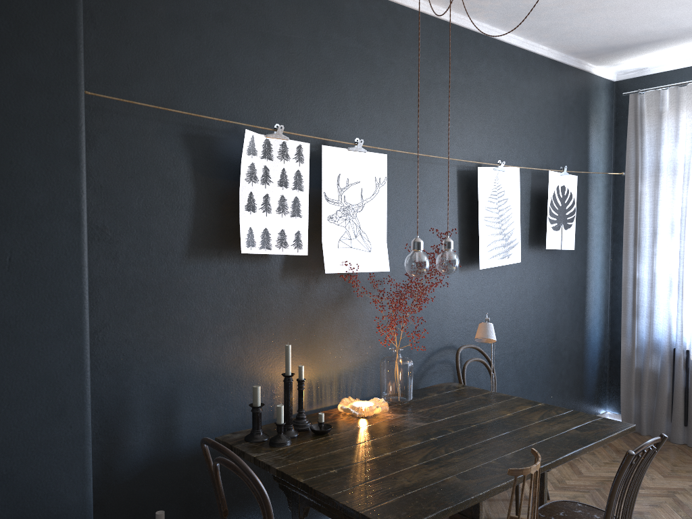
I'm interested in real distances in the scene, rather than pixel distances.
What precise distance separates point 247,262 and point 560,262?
2.82m

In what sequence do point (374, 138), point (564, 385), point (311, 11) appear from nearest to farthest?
point (311, 11) < point (374, 138) < point (564, 385)

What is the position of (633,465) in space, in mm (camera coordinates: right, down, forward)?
(1111, 758, 2316)

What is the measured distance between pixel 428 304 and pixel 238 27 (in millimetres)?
1924

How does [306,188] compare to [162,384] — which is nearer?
[162,384]

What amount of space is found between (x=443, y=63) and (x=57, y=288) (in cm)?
267

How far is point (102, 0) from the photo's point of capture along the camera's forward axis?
2.39 m

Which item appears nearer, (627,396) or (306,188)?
(306,188)

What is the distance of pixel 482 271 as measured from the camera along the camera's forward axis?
406cm

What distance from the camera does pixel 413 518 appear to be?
1.88 meters

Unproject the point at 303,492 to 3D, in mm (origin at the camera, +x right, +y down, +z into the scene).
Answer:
(-172, 913, 2444)

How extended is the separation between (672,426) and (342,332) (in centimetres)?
307

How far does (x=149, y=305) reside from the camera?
8.40 ft

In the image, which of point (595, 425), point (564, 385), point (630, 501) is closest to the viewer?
point (630, 501)

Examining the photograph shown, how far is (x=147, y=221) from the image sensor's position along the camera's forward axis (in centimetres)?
254

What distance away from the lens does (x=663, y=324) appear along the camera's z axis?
4714 mm

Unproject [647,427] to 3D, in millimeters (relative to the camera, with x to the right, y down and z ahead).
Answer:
(2453, 1288, 4872)

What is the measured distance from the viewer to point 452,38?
3758mm

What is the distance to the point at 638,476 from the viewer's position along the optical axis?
7.94ft

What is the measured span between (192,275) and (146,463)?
833mm

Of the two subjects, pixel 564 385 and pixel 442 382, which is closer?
pixel 442 382

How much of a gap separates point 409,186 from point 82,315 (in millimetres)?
2068

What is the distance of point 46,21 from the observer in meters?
1.99
